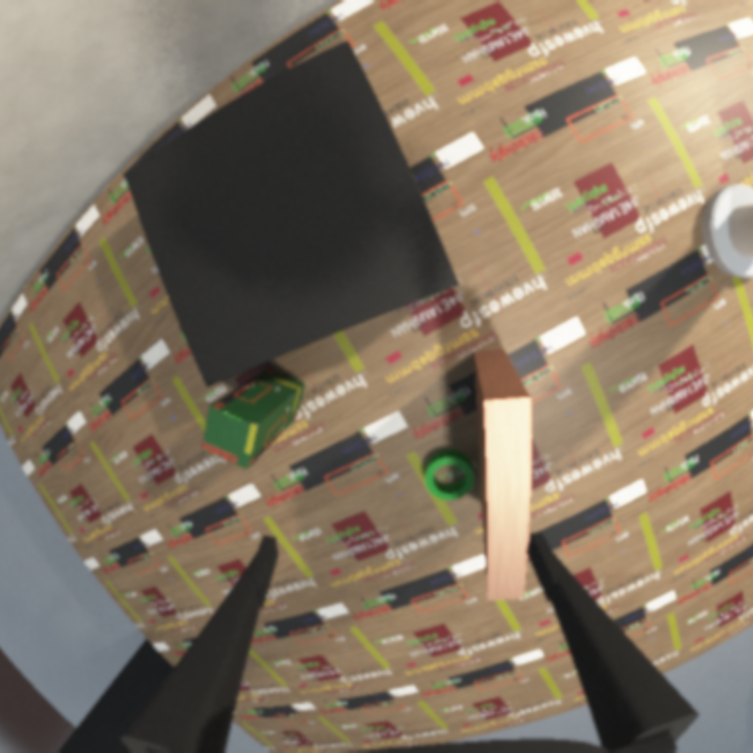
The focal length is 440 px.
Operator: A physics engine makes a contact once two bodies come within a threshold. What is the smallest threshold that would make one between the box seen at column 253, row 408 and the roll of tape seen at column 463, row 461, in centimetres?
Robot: 14 cm
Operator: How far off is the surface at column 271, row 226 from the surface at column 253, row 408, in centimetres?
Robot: 14 cm
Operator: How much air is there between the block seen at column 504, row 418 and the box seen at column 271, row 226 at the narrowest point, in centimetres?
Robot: 7 cm
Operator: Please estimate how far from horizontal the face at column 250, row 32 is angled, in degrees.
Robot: 90°
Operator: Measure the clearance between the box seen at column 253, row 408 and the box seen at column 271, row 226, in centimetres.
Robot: 1 cm
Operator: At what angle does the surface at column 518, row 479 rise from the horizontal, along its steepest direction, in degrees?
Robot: 0°
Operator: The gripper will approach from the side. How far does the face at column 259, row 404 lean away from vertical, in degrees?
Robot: 0°
